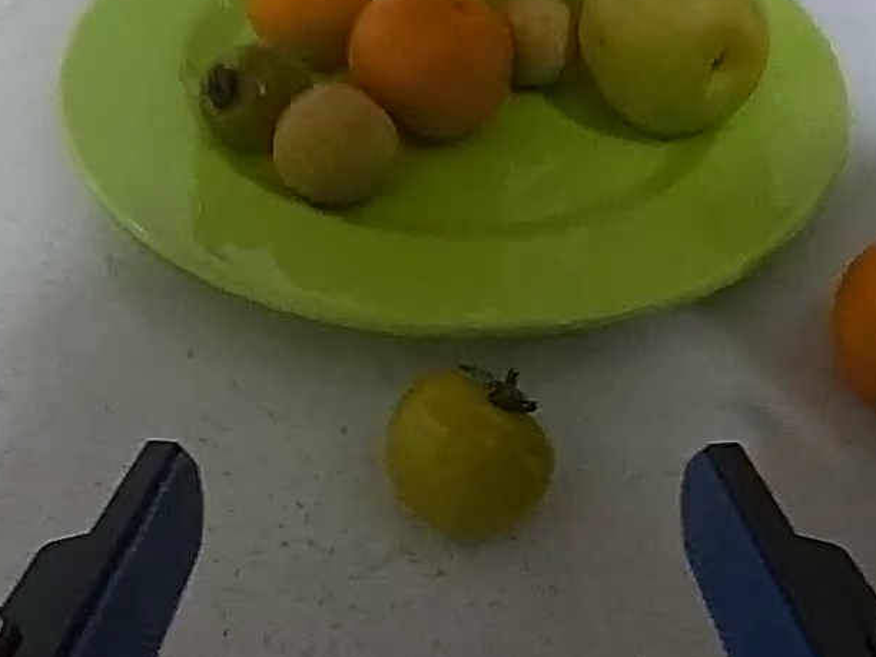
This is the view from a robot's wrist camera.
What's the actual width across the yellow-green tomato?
27 mm
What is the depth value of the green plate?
206 mm
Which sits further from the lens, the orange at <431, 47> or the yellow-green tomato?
the orange
